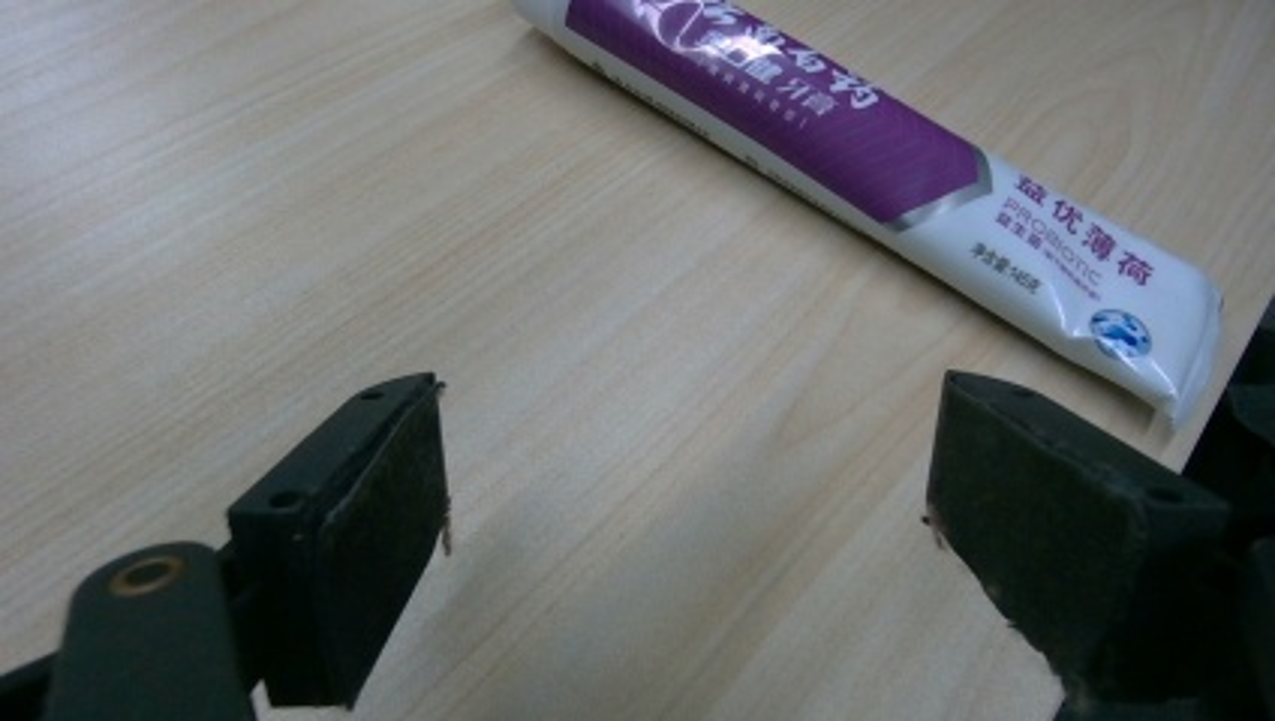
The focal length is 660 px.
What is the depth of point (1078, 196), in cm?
18.2
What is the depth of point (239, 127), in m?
0.17
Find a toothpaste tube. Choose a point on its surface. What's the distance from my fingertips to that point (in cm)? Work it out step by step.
Where the fingertips would meet: pixel (693, 404), depth ≈ 11.4 cm
Toothpaste tube: pixel (1108, 298), depth ≈ 14.8 cm
Ahead = object depth − fingertip depth = 14.8 − 11.4 = 3.4 cm
Right of the fingertips ≈ 9.8 cm
Down from the fingertips ≈ -2.2 cm
Straight-line distance = √(ahead² + right² + down²) = √(3.4² + 9.8² + (-2.2)²) = 10.6 cm
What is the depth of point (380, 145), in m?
0.17
